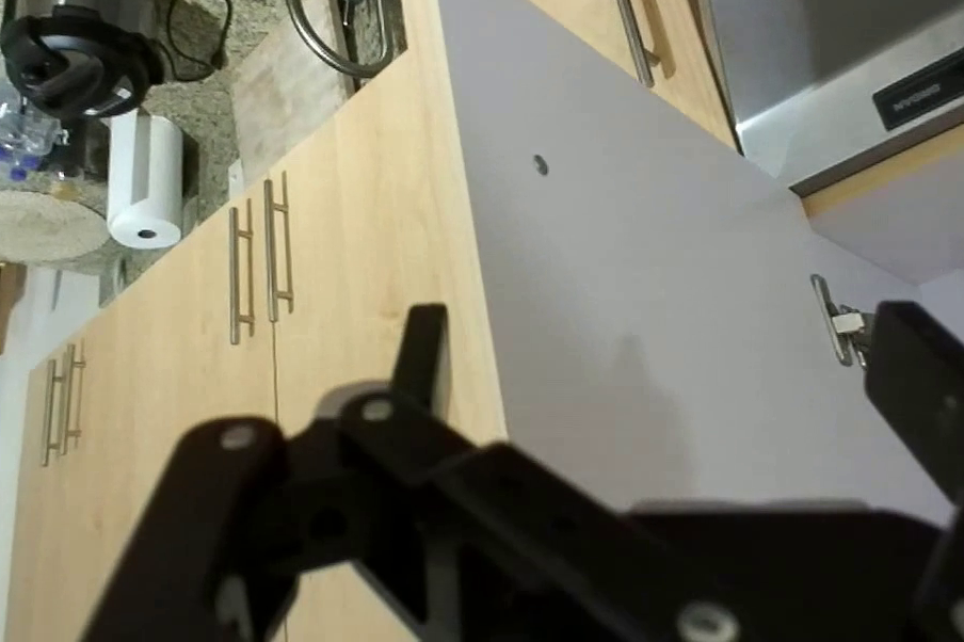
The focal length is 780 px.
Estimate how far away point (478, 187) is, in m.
0.25
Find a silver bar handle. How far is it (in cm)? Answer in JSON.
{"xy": [240, 318], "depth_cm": 103.2}
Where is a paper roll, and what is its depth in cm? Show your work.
Location: (141, 206)
Edges: (144, 247), (146, 113)
Apparent size = √((146 − 144)² + (247 − 113)²) = 134 px
Real size ≈ 30.4 cm
Distance from the camera = focal length × real size ÷ apparent size = 780 × 30.4 ÷ 134 = 177.0 cm
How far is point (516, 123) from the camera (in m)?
0.28
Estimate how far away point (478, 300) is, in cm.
23.0
